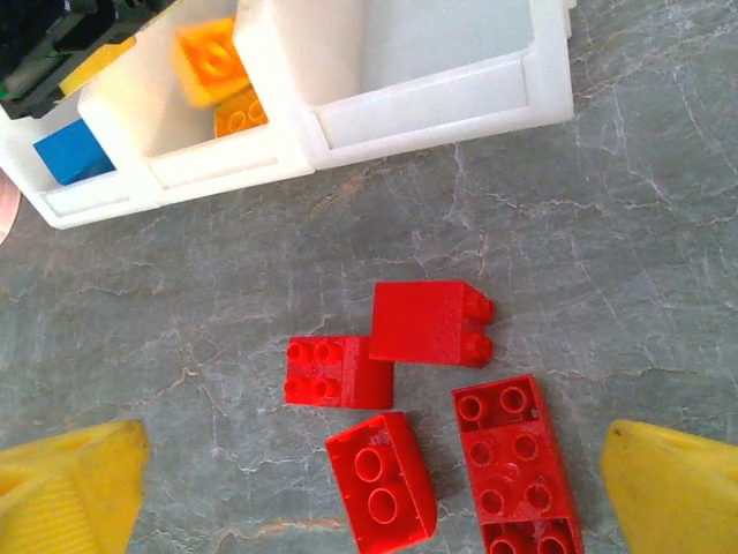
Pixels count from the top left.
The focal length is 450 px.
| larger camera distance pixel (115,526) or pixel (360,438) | pixel (360,438) |
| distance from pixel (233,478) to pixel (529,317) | 6.9 inches |
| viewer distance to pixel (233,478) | 9.5 inches |
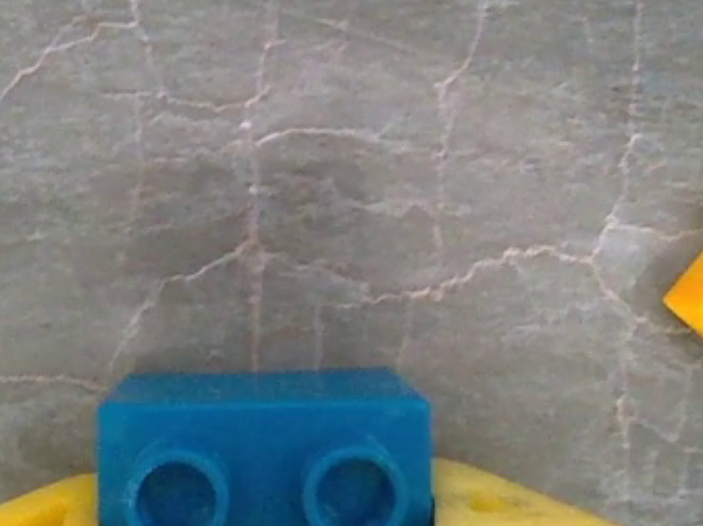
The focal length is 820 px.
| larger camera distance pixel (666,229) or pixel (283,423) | pixel (666,229) |
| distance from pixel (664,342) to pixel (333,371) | 1.6 inches |
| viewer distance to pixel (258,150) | 3.8 inches |
